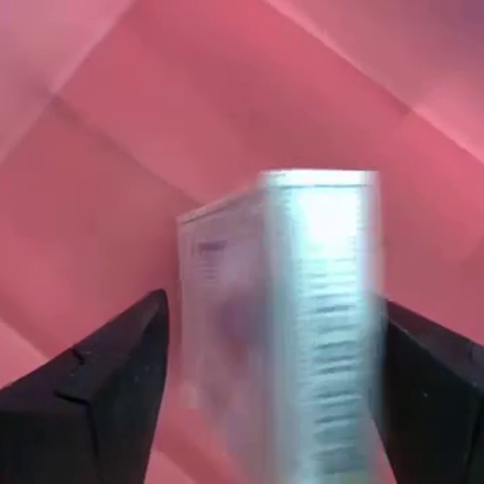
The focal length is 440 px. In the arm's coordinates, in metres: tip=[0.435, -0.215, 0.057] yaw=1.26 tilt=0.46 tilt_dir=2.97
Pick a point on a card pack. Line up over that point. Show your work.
Card pack: at (287, 316)
Where the gripper would land: (268, 316)
Offset right in the picture ≈ 0.003 m
Offset up in the picture ≈ 0.002 m
Picture right, in the arm's axes = (cos(yaw), sin(yaw)) = (cos(1.26), sin(1.26)) = (0.306, 0.952)
Picture up, in the arm's axes = (-sin(yaw), cos(yaw)) = (-0.952, 0.306)
Move = offset right × picture right + offset up × picture up = 0.003 × (0.306, 0.952) + 0.002 × (-0.952, 0.306) = (-0.001, 0.003) m
Target = tip + move = (0.435, -0.215) + (-0.001, 0.003) = (0.434, -0.212) m
Distance to move = √((-0.001)² + 0.003²) = 0.003 m
Already lined up (within 0.02 m)? 0.003 < 0.02, so yes
